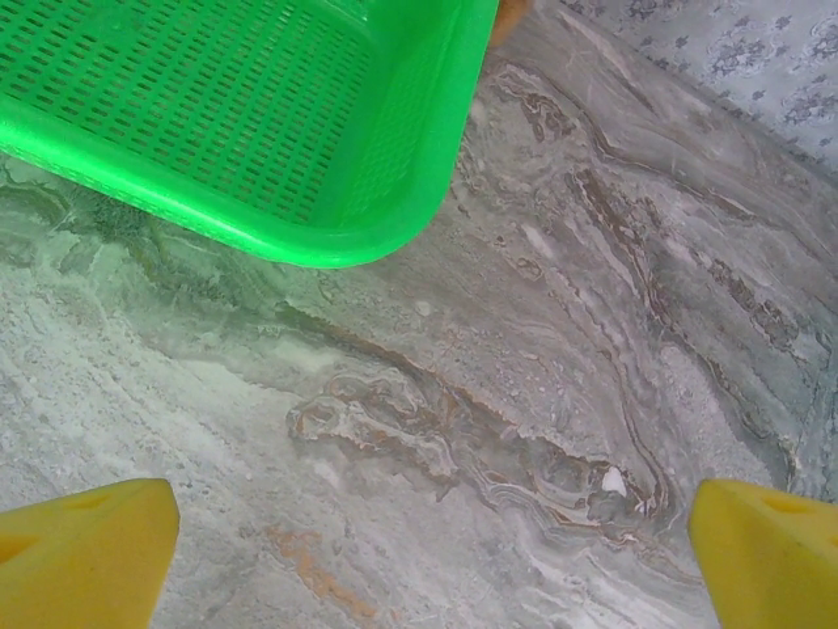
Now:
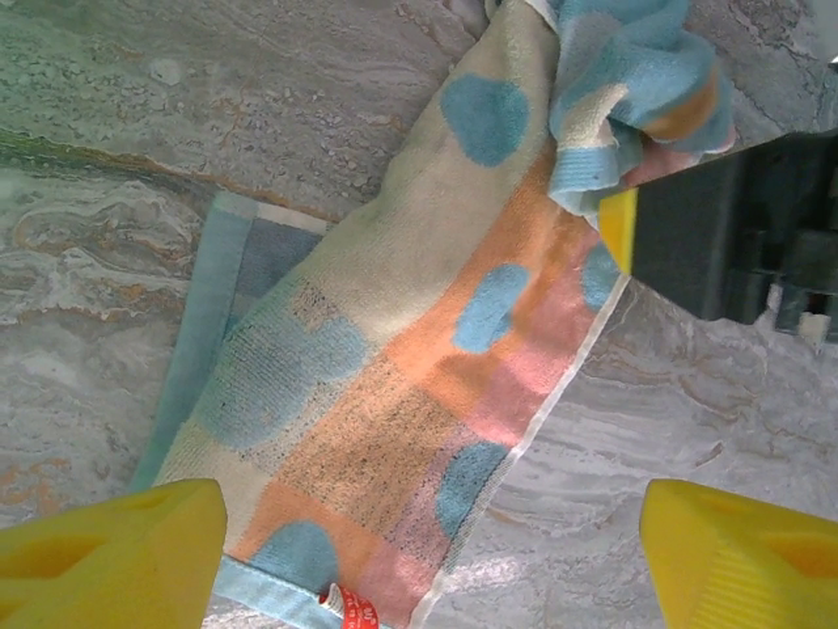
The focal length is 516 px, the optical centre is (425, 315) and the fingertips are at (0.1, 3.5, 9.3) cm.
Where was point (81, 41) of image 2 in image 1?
[386, 285]
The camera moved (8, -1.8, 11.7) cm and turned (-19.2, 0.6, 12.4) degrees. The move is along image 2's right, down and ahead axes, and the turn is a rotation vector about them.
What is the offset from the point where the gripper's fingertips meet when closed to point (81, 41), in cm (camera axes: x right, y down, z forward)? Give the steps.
Match in image 1: (386, 285)
Lens distortion: small
Corrected for the turn = (386, 285) rotated by (19.2, -0.6, -12.4) degrees = (352, 113)
Parallax in x = 352 - 81 = 271 px
Pixels from centre = 352 - 425 = -73 px
Depth = (focal length · move right - pixels from centre · move ahead) / parallax = (516 · 8 - (-73) · 11.7) / 271 = (4128 - (-854.1)) / 271 = 4982.1 / 271 = 18.4 cm
Right of the camera ≈ -12.4 cm
Down from the camera ≈ -9.9 cm
Offset = (right, down, depth) - fingertips = (-12.4, -9.9, 18.4) - (0.1, 3.5, 9.3) = (-12.5, -13.4, 9.1) cm
Would the fingertips close on that exact spot? no
